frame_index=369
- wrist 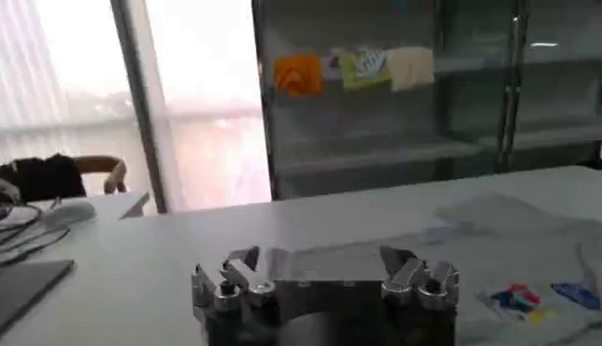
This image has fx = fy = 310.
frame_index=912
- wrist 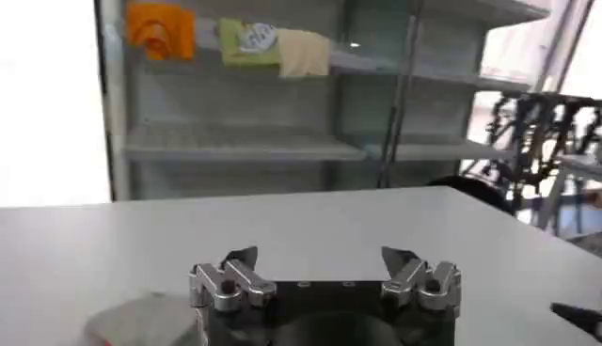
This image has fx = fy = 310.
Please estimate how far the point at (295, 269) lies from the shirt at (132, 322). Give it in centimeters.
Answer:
Best guess: 18.4 centimeters.
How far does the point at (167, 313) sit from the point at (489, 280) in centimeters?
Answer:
~40.7 centimeters
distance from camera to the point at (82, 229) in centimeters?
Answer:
Roughly 41.6 centimeters from the viewpoint.
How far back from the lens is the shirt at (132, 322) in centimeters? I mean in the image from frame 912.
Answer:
Approximately 28.6 centimeters.
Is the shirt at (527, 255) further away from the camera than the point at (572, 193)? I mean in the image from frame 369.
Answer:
Nope
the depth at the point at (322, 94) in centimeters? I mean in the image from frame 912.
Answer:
Around 155.1 centimeters.
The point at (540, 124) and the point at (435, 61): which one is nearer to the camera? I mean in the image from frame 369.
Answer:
It's the point at (435, 61).
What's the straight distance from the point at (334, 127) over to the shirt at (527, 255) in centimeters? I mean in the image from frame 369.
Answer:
I'd say 125.6 centimeters.
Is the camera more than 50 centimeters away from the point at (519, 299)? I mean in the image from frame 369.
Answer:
Nope
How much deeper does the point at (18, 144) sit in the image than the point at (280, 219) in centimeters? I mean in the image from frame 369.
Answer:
The point at (18, 144) is 113.0 centimeters farther back.
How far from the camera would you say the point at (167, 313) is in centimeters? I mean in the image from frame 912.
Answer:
I'd estimate 30.0 centimeters.
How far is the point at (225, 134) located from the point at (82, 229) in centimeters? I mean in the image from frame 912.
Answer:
Close to 88.4 centimeters.
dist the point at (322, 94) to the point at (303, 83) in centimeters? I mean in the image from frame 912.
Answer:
roughly 11.3 centimeters
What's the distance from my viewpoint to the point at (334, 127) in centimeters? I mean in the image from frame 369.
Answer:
164.4 centimeters from the camera.
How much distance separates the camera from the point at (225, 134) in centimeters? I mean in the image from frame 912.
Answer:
The point at (225, 134) sits about 126.5 centimeters away.
